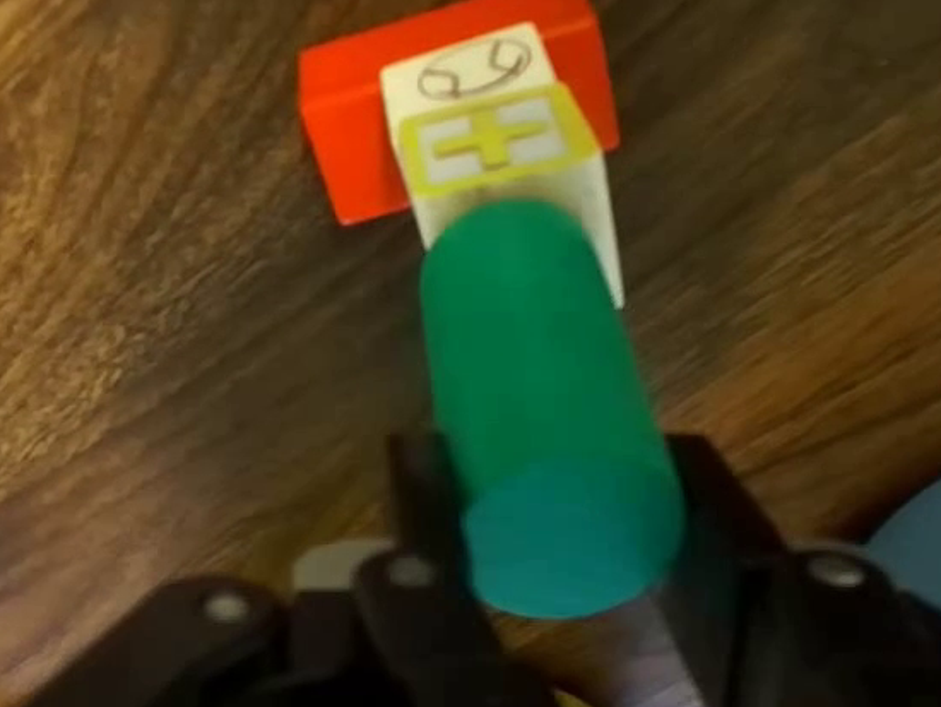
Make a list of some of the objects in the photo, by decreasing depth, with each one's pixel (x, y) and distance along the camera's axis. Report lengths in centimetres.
- yellow object: [526, 132], 20.2 cm
- white block: [529, 141], 20.0 cm

